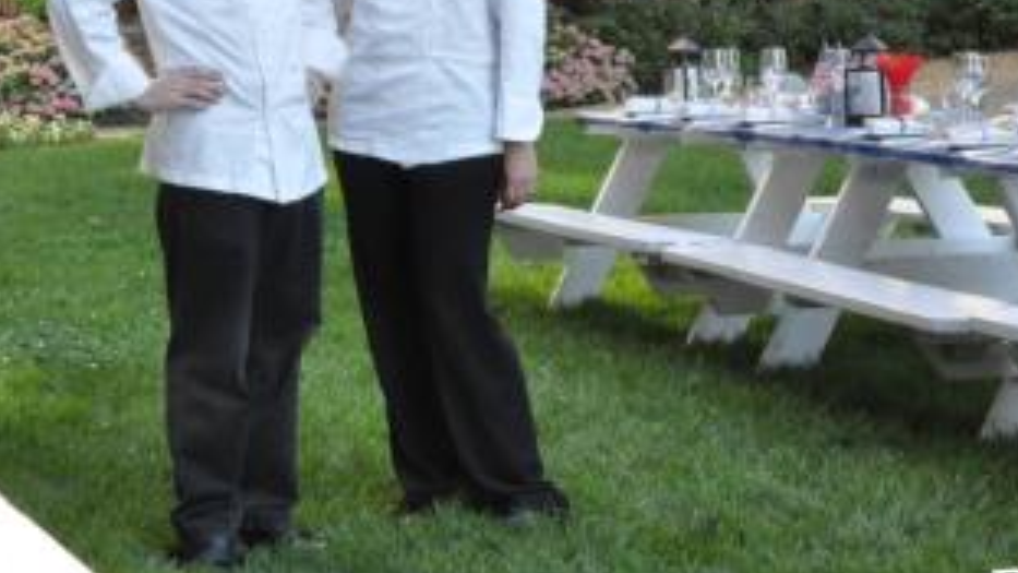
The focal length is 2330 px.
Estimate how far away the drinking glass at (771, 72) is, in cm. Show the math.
Edges: (774, 45), (771, 107)
Actual span ~ 21.6 cm
Span in the image = sqrt((774 - 771)**2 + (107 - 45)**2) = 62 px
Distance = focal length * actual span / span in the image = 2330 * 21.6 / 62 = 811.7 cm
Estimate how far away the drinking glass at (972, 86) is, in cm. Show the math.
Edges: (975, 51), (967, 122)
Actual span ~ 22.6 cm
Span in the image = sqrt((975 - 967)**2 + (122 - 51)**2) = 71 px
Distance = focal length * actual span / span in the image = 2330 * 22.6 / 71 = 741.7 cm
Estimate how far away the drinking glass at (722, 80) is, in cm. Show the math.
Edges: (719, 46), (725, 106)
Actual span ~ 22.4 cm
Span in the image = sqrt((725 - 719)**2 + (106 - 46)**2) = 60 px
Distance = focal length * actual span / span in the image = 2330 * 22.4 / 60 = 869.9 cm
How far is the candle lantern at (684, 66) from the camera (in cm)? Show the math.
Edges: (683, 36), (681, 105)
Actual span ~ 26.0 cm
Span in the image = sqrt((683 - 681)**2 + (105 - 36)**2) = 69 px
Distance = focal length * actual span / span in the image = 2330 * 26.0 / 69 = 878.0 cm
